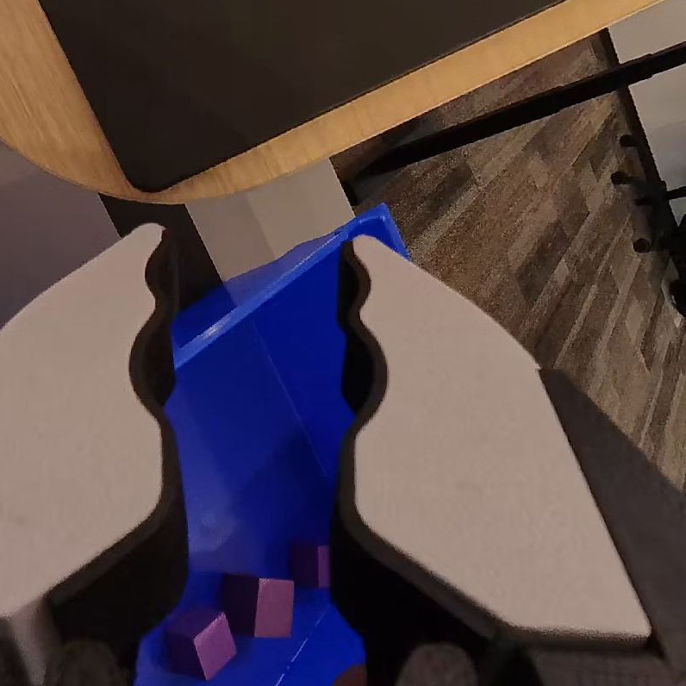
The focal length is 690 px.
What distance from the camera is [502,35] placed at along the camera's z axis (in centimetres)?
13.4

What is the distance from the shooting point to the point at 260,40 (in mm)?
123

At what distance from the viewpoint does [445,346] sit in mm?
100

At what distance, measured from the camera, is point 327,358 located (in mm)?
374

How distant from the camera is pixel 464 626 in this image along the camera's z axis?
2.73 inches

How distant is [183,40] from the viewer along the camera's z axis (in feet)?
0.394
